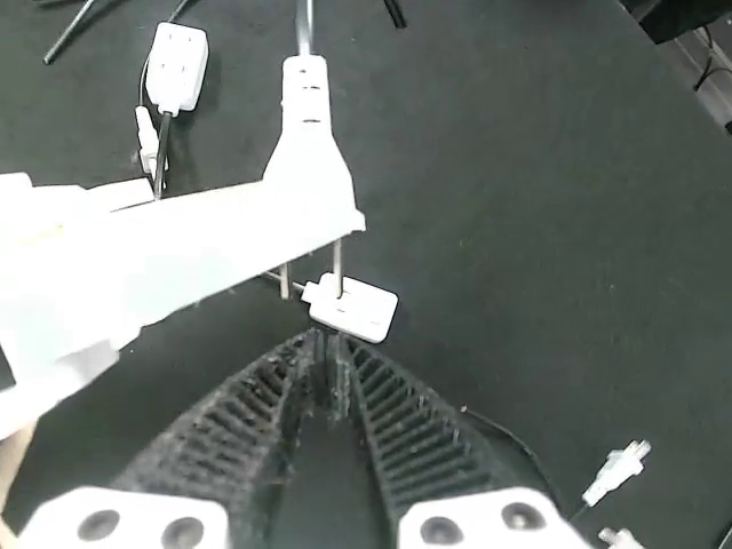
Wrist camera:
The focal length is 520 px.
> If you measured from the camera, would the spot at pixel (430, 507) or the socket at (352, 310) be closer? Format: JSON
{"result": "spot at pixel (430, 507)"}
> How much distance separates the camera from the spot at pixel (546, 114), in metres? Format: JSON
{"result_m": 0.40}
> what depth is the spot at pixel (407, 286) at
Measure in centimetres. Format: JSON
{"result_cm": 35}
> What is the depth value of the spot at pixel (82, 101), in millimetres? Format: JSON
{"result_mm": 334}
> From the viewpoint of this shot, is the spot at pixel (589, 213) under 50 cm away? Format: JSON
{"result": true}
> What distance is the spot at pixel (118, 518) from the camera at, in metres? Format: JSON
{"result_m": 0.07}
